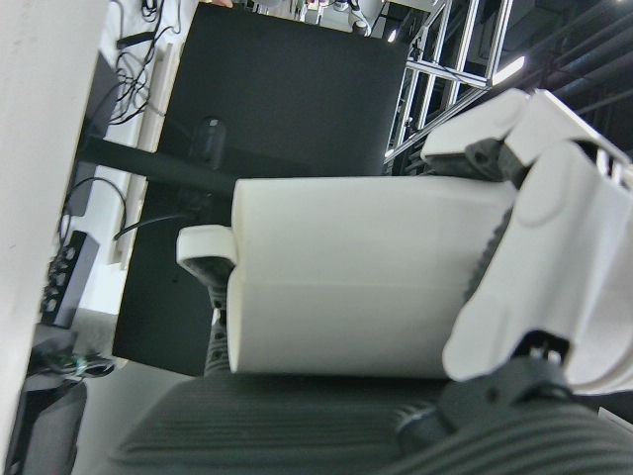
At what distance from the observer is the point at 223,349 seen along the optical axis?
0.20 meters

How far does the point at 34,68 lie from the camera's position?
0.36 meters

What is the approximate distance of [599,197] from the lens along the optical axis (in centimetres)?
8.3

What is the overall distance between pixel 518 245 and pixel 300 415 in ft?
0.19

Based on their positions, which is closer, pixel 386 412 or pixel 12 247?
pixel 386 412

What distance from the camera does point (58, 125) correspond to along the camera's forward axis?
0.41 m

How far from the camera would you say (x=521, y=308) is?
8.7 centimetres

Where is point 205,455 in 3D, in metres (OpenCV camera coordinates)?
(-0.022, 0.042, 0.089)

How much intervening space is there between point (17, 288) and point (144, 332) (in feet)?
0.84

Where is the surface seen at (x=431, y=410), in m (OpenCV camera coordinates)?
(0.024, 0.035, 0.096)

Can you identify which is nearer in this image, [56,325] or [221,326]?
[221,326]

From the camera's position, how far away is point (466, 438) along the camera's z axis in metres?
0.08

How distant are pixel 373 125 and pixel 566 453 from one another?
1.976 ft

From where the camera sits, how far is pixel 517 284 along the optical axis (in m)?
0.09

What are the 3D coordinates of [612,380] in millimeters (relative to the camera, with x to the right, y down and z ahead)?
(68, 32, 105)

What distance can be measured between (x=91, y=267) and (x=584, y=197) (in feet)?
2.47

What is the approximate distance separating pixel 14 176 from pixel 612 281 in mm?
410

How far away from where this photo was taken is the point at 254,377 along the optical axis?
12.3cm

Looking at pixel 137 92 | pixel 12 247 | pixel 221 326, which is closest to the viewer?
pixel 221 326

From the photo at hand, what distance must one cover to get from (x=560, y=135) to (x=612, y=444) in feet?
0.19

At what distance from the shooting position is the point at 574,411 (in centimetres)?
7.7

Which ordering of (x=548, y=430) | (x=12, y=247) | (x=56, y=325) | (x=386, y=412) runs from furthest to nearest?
1. (x=56, y=325)
2. (x=12, y=247)
3. (x=386, y=412)
4. (x=548, y=430)

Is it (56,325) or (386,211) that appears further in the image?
(56,325)
